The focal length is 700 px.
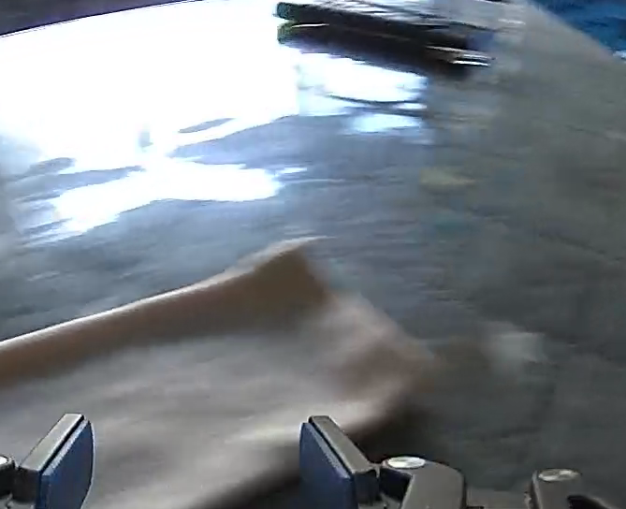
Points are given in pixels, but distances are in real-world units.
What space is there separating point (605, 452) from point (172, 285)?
16.0 centimetres

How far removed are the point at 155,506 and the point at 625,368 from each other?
153mm

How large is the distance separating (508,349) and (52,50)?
40.3 centimetres

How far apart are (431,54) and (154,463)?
0.32m

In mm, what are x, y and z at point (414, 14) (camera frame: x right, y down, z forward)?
(71, -158, 441)

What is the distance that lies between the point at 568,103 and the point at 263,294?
243 mm

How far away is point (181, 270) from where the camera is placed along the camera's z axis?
25.8 cm

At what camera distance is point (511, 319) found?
23.4cm

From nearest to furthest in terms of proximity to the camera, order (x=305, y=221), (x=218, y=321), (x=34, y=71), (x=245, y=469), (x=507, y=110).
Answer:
(x=245, y=469) < (x=218, y=321) < (x=305, y=221) < (x=507, y=110) < (x=34, y=71)

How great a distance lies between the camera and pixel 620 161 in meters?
0.32

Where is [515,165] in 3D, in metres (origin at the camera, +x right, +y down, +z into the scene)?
(0.096, -0.041, 0.317)

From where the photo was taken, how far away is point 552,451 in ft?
0.62

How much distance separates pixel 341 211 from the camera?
28.8 cm

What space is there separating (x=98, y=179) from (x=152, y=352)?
0.13m

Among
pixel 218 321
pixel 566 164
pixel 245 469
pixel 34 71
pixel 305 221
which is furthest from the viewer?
pixel 34 71

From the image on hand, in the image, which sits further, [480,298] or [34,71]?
[34,71]

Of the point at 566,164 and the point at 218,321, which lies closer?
the point at 218,321

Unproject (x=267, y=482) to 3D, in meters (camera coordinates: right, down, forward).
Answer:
(-0.011, 0.060, 0.177)

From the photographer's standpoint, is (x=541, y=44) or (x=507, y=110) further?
(x=541, y=44)

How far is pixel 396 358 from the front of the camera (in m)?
0.20

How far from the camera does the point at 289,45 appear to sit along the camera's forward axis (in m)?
0.45

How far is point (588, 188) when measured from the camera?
30.1 cm

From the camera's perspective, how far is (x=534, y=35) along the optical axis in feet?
1.50
